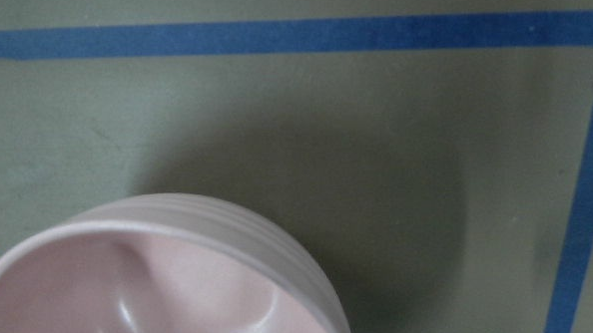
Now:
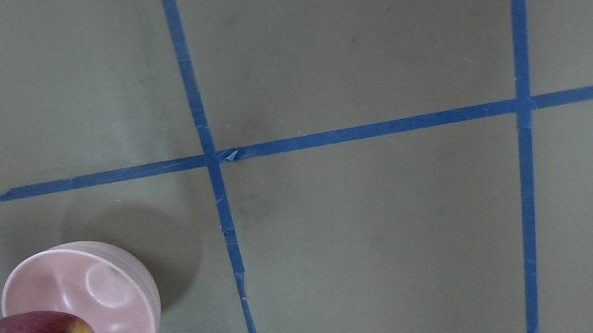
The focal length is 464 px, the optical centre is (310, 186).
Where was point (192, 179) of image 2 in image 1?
out of view
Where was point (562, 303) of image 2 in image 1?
out of view
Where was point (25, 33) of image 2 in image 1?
out of view
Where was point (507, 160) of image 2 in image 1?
[555, 157]
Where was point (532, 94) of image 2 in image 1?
out of view
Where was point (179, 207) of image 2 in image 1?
out of view
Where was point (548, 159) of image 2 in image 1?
out of view
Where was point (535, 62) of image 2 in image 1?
out of view
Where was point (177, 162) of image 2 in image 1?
out of view
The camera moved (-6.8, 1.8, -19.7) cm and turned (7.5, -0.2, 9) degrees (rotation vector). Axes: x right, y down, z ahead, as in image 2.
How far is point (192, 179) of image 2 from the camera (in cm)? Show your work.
In image 1: out of view, so can't triangulate
Depth ≈ 36.9 cm
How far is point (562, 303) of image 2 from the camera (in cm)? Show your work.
In image 1: out of view, so can't triangulate
Depth ≈ 38.3 cm
